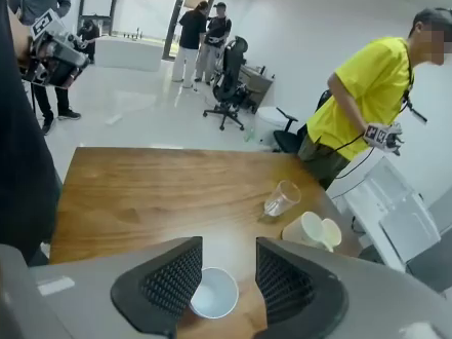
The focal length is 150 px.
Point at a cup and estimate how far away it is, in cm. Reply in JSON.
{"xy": [280, 201], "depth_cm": 40.9}
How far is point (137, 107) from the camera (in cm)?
187.4
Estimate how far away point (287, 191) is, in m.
0.455
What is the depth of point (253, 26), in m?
3.017
